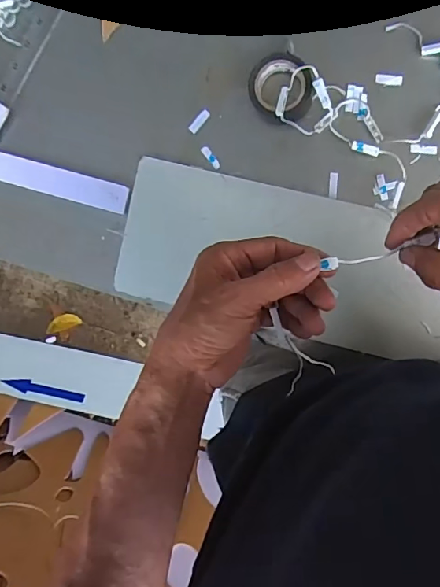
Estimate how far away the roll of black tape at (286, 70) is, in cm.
46.2
